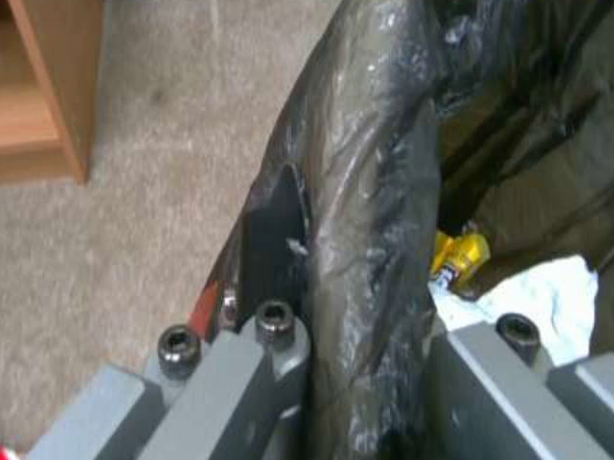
Q1. Would the point at x=73, y=44 be more than 960 millimetres from the camera in this shot?
A1. No.

Q2. what's the real distance the point at x=201, y=195 to the point at x=488, y=43
Give it in mm.
A2. 488 millimetres.

Q3. Find the distance between the point at x=70, y=27 and the point at x=118, y=193. Give it in mm.
A3. 171 millimetres.

Q4. Would you say the point at x=287, y=35 lies more than 2000 millimetres from where the camera is?
A4. No.

Q5. I want the depth gap: how far behind the point at x=488, y=43 is the point at x=118, y=193 (mm)?
A5. 440 millimetres.

Q6. For this image, is the camera closer to the point at x=239, y=71 or not, when compared with the point at x=201, y=195?
A6. No.

